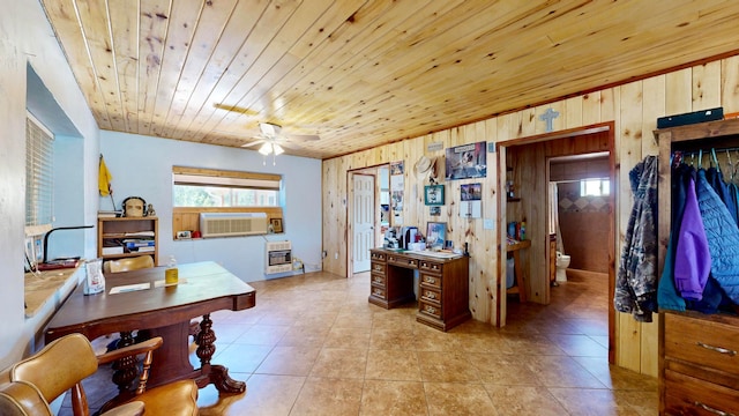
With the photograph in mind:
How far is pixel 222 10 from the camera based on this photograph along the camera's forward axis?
147 centimetres

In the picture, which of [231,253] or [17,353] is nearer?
[17,353]

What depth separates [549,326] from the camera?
3.16 m

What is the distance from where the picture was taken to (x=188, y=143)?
175 inches

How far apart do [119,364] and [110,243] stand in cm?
279

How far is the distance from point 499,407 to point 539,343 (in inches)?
46.1

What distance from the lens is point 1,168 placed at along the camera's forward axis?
1032 mm

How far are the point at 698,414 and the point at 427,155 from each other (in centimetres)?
314

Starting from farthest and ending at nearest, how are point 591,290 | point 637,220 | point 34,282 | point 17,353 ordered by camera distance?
1. point 591,290
2. point 637,220
3. point 34,282
4. point 17,353

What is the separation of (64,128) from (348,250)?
3955mm

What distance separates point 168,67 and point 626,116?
11.8ft

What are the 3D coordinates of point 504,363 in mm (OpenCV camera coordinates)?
(1155, 1334, 2424)

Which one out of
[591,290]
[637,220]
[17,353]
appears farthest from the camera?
[591,290]

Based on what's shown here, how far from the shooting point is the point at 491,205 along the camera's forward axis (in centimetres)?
320

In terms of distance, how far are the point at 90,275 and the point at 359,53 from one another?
2.33 meters

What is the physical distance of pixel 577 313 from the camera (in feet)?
11.6

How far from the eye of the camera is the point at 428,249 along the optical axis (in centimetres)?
371

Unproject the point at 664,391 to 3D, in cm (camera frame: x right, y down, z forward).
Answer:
(165, 102, 158)

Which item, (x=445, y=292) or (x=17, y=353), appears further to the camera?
(x=445, y=292)

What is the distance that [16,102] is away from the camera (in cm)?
114

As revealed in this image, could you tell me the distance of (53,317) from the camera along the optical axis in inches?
60.6

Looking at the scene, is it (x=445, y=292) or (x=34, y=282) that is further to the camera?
(x=445, y=292)

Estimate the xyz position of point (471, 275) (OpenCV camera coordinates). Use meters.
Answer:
(1.24, 0.82, 3.42)
